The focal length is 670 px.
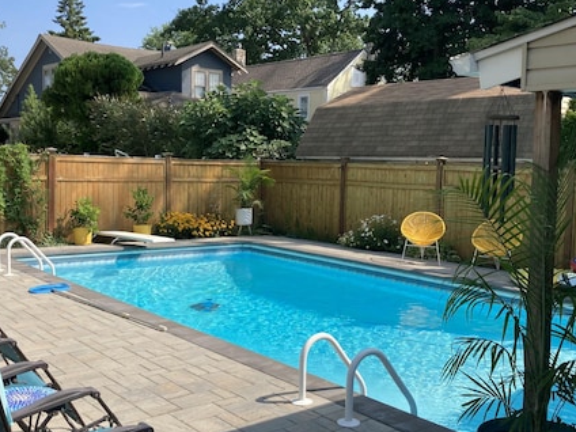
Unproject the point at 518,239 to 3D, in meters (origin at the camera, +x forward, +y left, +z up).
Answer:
(3.23, -1.12, -0.12)

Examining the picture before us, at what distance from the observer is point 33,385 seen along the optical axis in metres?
4.08

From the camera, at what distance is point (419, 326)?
9.01m

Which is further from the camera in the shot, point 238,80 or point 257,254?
point 238,80

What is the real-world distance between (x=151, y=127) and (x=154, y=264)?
7.72 meters

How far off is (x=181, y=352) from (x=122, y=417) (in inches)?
64.9

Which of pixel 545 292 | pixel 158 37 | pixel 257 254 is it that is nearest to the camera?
pixel 545 292

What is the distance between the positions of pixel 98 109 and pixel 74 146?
7.55 ft

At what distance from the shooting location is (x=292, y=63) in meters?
29.3

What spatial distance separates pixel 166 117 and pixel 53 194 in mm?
6693

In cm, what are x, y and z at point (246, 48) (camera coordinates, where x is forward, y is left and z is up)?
(3766, 232, 941)

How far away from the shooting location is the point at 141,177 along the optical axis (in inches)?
604

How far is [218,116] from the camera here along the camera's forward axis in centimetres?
1854

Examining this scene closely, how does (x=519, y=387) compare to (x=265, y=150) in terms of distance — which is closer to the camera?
(x=519, y=387)

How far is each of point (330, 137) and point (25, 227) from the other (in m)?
9.10

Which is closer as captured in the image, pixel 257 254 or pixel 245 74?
pixel 257 254

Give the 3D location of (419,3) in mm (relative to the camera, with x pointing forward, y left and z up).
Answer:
(29404, -5758, 9334)

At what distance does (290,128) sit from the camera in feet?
62.7

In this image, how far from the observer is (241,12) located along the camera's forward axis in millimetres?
36618

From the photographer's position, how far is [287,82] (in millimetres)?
27936

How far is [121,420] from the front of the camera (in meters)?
4.41

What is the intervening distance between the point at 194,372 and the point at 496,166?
5.45m

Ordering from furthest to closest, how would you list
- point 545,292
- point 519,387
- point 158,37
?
point 158,37 > point 519,387 > point 545,292
